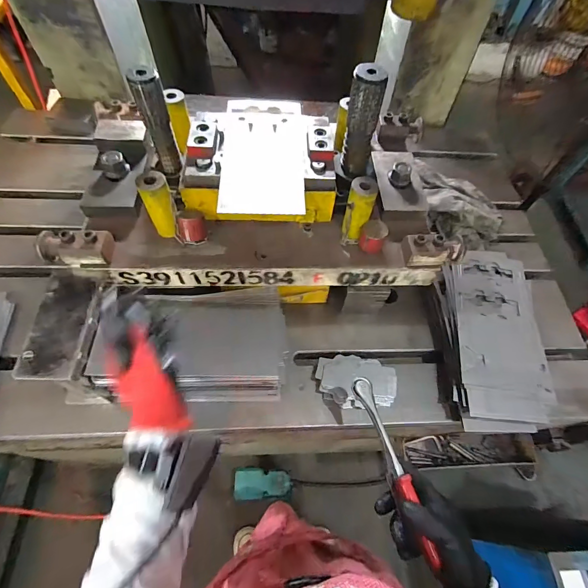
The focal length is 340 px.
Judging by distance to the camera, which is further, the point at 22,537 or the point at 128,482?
the point at 22,537

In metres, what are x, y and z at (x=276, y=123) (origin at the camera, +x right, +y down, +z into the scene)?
(-0.026, -0.278, 0.579)

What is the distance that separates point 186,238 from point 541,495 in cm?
196.5

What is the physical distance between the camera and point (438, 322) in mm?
609

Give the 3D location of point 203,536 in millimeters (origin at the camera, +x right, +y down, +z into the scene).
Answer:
(-307, 842, 1154)

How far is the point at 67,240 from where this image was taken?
502 mm

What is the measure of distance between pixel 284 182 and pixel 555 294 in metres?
0.573

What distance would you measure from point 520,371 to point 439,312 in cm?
16.1

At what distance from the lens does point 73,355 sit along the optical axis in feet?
1.496

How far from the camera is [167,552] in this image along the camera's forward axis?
1.056 feet

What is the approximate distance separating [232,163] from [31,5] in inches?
24.70

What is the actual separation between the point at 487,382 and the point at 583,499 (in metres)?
1.388

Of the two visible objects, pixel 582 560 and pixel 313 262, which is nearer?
pixel 313 262

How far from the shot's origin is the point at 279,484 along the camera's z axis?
1.182 metres

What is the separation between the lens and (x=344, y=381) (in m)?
0.538

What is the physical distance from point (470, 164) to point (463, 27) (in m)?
0.316

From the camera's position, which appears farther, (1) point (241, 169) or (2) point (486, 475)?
(2) point (486, 475)

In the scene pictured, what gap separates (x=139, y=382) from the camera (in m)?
0.346

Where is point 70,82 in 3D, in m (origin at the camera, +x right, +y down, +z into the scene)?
(-0.527, -0.500, 0.875)

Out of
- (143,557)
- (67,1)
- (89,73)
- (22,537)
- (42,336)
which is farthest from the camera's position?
(22,537)

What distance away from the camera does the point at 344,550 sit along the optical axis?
0.490 m

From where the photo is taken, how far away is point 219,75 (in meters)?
2.201

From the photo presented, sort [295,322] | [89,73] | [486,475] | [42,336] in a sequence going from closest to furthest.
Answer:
[42,336] < [295,322] < [89,73] < [486,475]
